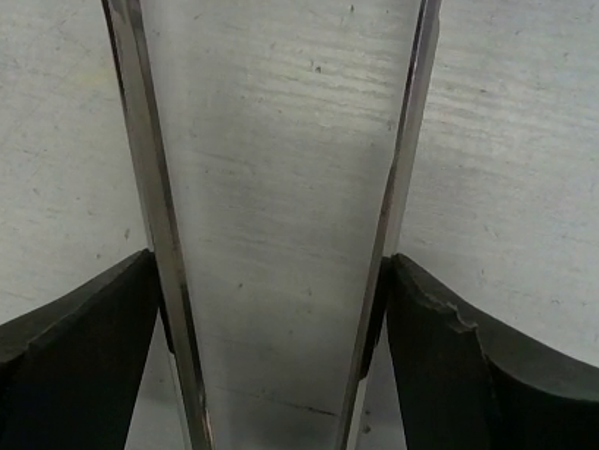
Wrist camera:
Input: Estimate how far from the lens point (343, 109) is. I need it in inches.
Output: 5.9
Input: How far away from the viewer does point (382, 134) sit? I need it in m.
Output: 0.150
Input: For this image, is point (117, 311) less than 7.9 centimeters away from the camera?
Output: nope
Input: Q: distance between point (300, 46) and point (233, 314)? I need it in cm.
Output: 7.5
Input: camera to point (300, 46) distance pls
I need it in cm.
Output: 14.9
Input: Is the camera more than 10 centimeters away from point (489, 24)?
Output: yep
